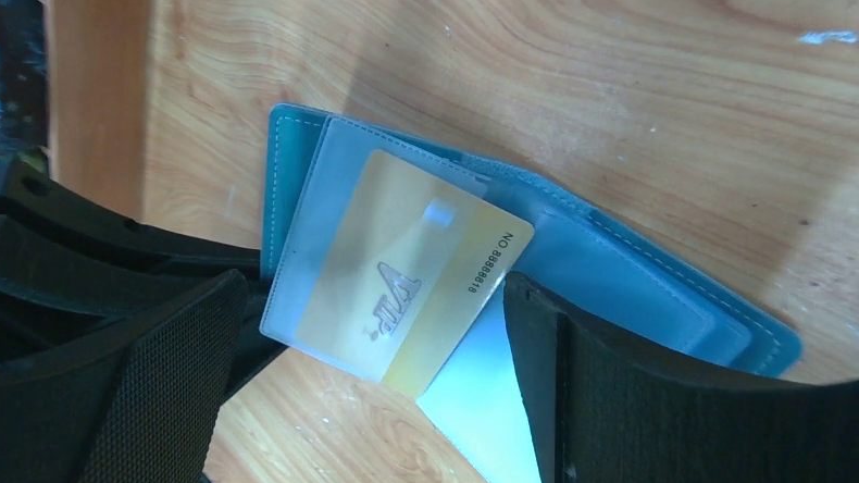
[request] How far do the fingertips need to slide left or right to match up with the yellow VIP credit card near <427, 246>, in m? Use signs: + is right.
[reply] +0.017
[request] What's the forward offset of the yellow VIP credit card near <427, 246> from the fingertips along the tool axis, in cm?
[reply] 0.7
